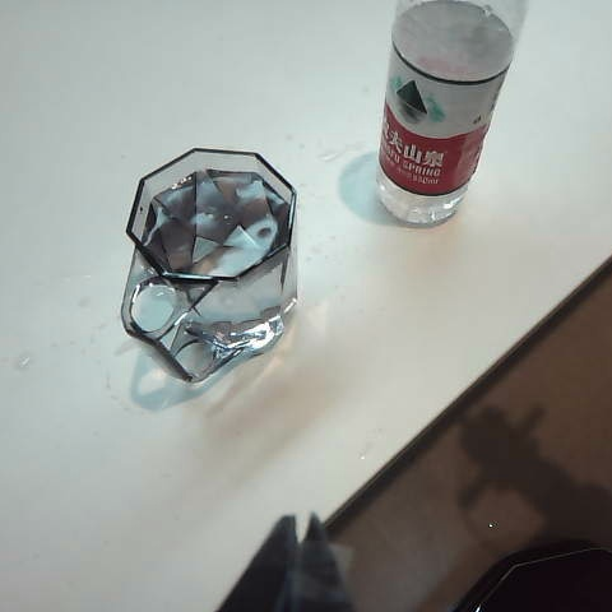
So how far away from us is the bottle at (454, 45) in this picture in m?

0.290 m.

Which way is the bottle from the fingertips, left or right, and how far in m?

0.056 m right.

